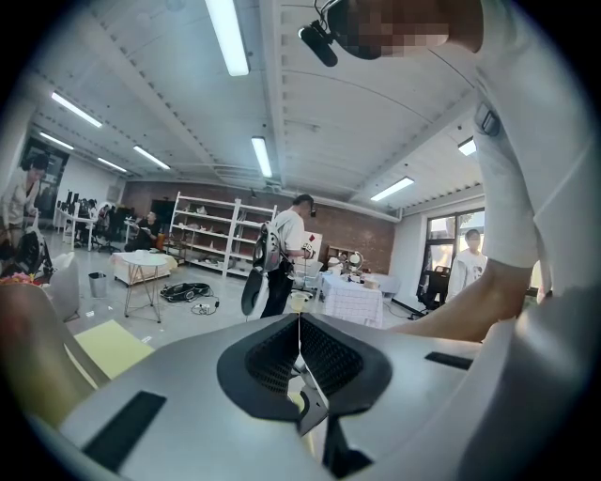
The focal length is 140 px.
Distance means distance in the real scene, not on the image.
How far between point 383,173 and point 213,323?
365.1 cm

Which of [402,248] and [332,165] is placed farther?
[402,248]

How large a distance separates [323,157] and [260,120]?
1.385m

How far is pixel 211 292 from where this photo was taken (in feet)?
7.286

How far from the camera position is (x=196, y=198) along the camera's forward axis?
345.8 centimetres

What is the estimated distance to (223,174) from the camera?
3515 millimetres

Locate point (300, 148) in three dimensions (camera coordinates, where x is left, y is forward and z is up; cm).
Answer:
(-1.5, 248.0, 185.4)

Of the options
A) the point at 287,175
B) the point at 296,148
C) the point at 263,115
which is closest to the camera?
the point at 263,115

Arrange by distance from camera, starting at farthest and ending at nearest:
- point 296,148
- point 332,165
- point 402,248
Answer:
1. point 402,248
2. point 332,165
3. point 296,148

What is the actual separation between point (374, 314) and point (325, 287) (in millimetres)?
628

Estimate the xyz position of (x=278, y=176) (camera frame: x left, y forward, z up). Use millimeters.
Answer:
(607, 3727, 1887)

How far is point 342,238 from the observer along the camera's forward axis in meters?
4.397

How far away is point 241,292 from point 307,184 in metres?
3.357

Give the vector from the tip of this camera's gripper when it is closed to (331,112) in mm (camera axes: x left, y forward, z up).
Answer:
(-426, 1402, 1853)

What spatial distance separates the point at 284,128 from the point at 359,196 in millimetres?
2797

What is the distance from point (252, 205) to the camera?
4.159m

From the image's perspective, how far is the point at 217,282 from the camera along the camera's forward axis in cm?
287.2

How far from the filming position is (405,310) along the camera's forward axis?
3.102m

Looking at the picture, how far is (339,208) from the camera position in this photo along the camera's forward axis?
4432mm

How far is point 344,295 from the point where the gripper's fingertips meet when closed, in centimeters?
144.7

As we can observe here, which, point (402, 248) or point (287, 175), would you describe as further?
point (402, 248)

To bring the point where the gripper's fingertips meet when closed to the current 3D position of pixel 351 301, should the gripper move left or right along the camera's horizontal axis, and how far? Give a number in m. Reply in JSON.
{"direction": "right", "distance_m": 0.539}

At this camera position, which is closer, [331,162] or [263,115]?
[263,115]

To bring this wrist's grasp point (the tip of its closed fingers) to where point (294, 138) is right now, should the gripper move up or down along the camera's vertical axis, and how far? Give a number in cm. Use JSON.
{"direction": "up", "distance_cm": 193.5}

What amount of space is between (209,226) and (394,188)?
4.834m

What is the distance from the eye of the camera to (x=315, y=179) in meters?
3.590

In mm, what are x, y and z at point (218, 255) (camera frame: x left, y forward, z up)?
(2395, 3829, -335)
